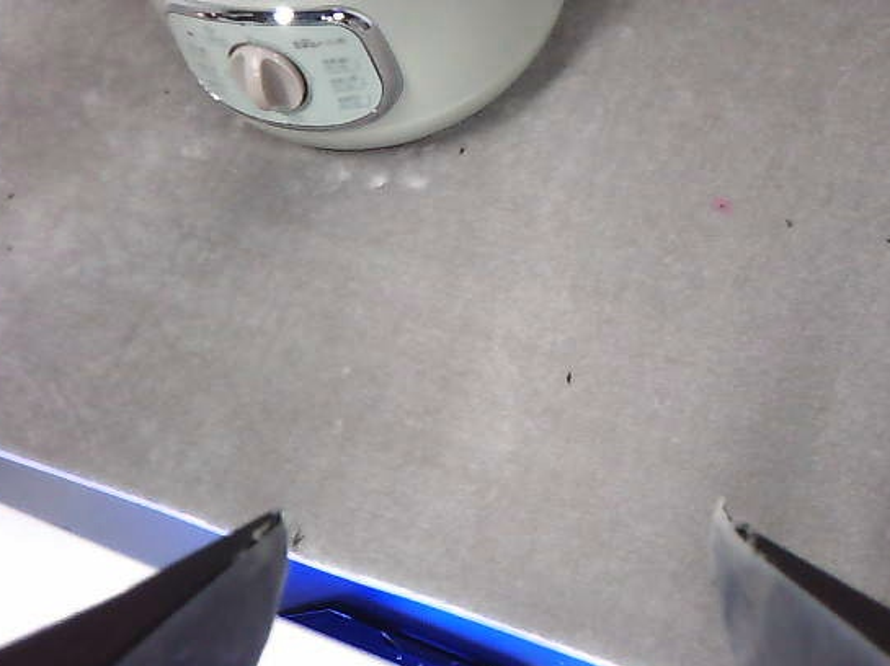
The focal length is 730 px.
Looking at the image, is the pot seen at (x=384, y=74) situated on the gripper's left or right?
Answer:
left
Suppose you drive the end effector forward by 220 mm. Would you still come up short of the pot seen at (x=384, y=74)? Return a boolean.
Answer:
true
